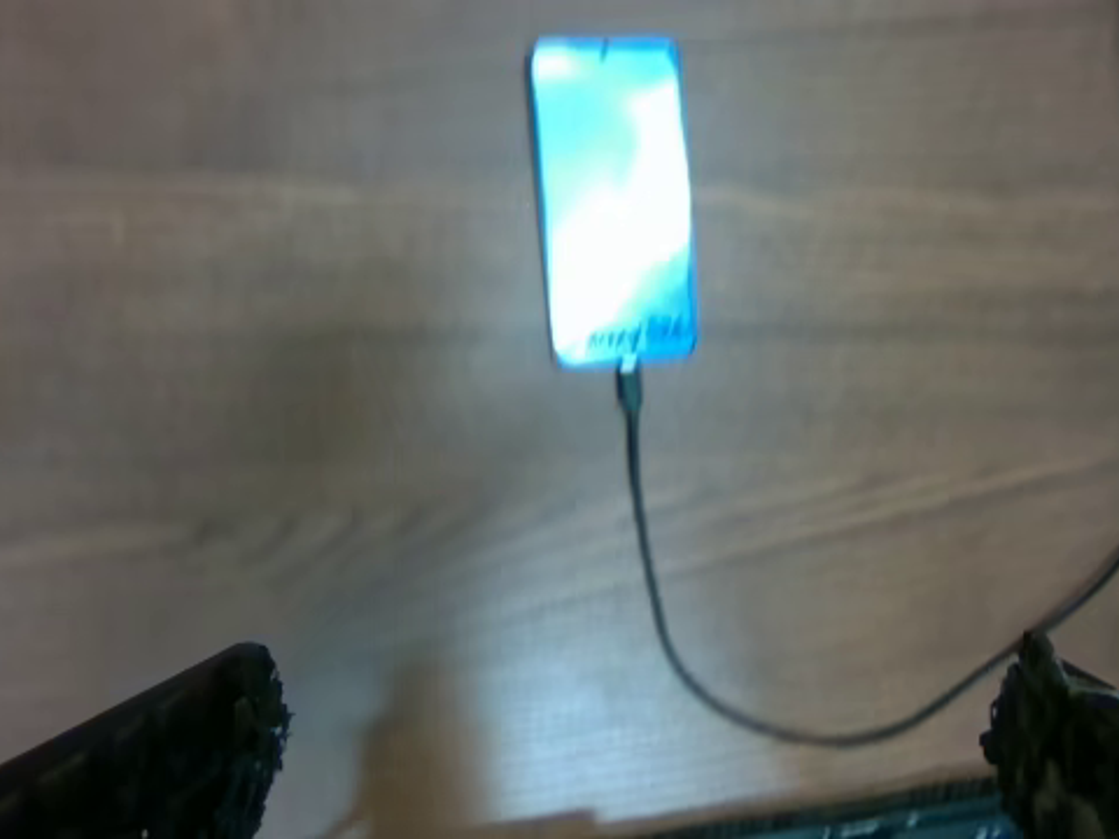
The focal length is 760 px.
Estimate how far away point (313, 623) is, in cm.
38.2
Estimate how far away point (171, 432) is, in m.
0.356
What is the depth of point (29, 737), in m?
0.359
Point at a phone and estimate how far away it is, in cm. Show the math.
Pixel: (607, 80)
Endpoints: (538, 205), (689, 194)
Size in pixels = √((689 − 538)² + (205 − 194)²) = 151 px
True size ≈ 7.7 cm
Depth = focal length × true size / size in pixels = 760 × 7.7 / 151 = 38.8 cm
